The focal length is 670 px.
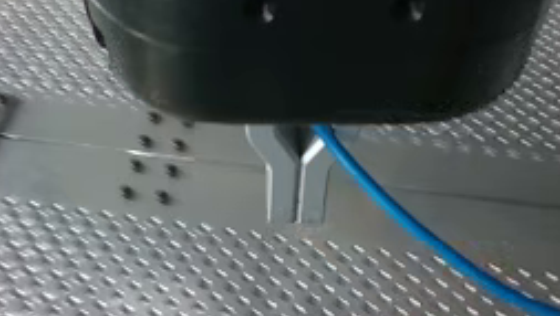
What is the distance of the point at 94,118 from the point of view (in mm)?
602

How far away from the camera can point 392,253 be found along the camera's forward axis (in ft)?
1.69

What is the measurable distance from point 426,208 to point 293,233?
112 millimetres

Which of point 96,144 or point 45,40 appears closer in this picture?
point 96,144

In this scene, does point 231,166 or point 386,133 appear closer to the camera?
point 231,166

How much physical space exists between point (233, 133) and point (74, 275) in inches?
7.47

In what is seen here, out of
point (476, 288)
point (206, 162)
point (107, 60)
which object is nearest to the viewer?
point (476, 288)

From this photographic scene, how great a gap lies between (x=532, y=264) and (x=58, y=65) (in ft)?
1.51

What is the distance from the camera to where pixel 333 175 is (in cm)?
56.9

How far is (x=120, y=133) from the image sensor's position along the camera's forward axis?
1.936ft

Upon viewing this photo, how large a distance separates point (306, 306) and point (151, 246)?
0.13m

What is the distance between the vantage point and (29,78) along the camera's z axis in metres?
0.63

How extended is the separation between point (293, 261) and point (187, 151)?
0.14 m

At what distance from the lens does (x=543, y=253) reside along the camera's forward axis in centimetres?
52.4

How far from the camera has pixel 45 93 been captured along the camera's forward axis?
62.0 cm

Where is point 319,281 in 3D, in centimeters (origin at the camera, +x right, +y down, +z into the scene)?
(2.9, 9.1, 49.4)

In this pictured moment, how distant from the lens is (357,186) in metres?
0.56

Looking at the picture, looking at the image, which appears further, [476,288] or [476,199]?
[476,199]

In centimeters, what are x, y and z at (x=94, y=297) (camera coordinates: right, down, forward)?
(-13.3, 10.0, 47.5)

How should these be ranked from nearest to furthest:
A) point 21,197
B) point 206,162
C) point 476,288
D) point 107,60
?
1. point 476,288
2. point 21,197
3. point 206,162
4. point 107,60

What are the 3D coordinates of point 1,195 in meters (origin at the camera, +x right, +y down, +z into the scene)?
(-0.226, 0.030, 0.535)

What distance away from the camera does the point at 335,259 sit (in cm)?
50.9

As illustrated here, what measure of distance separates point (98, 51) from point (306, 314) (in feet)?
1.16
